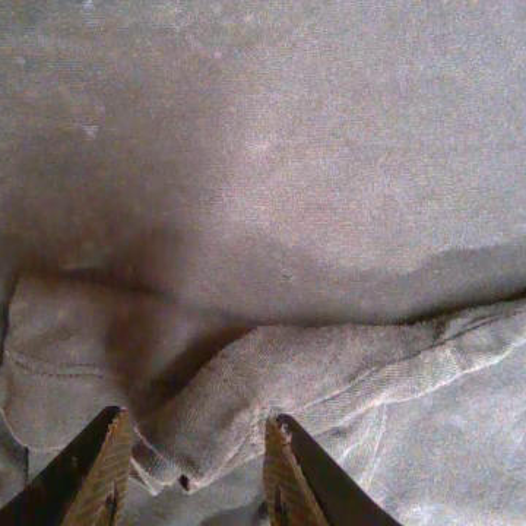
### Starting from the current fingertip position, how should the arm move in the gripper frame to reach the fabric at pixel (x=214, y=214)?
Right by 5 millimeters; up by 23 millimeters; forward by 63 millimeters.

